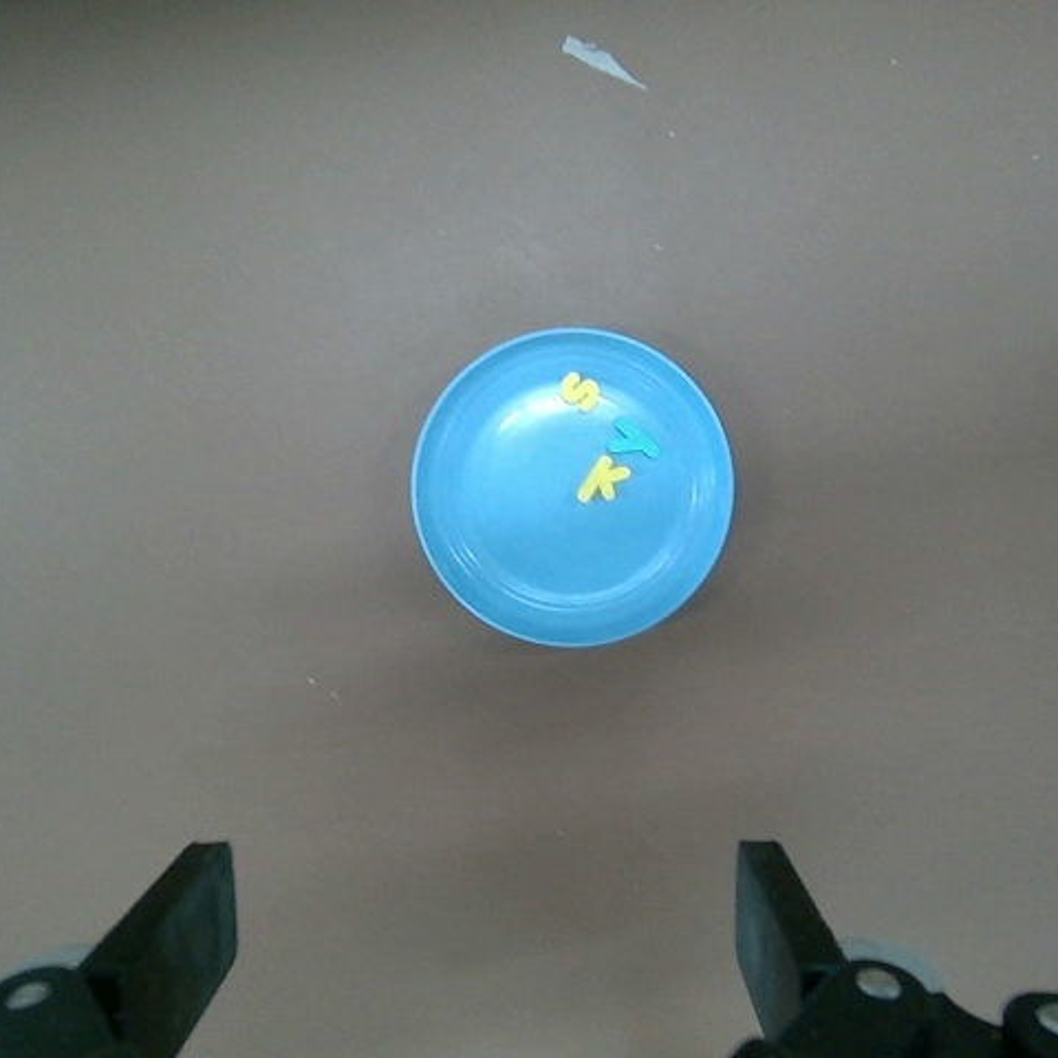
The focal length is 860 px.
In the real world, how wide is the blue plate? approximately 19.7 centimetres
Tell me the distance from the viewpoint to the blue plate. approximately 53.7 centimetres
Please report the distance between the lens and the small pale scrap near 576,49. approximately 49.8 centimetres
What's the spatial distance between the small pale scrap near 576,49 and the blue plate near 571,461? approximately 24.2 centimetres
